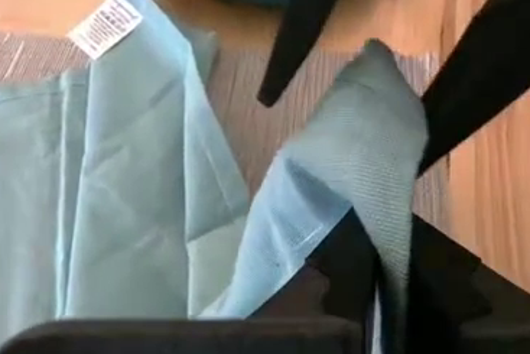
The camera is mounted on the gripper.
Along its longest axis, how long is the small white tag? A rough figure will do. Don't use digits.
five centimetres
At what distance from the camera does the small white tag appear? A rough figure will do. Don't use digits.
thirty-four centimetres
